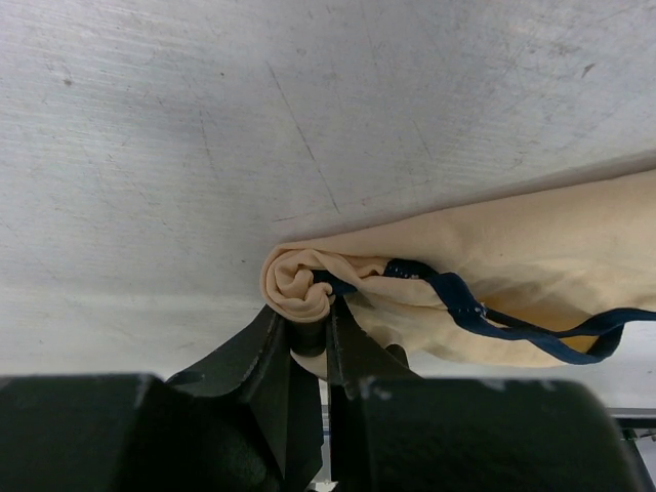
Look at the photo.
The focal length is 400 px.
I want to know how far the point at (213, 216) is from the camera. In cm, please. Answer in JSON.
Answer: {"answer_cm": 11.6}
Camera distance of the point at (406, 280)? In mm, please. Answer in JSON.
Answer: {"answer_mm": 127}
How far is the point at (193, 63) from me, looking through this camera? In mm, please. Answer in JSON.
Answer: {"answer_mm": 78}
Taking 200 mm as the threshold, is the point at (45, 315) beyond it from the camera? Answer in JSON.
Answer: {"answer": false}
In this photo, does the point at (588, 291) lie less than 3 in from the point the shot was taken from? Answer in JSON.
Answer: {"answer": false}
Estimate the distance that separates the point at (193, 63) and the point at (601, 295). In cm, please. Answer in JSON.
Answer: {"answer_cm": 15.3}
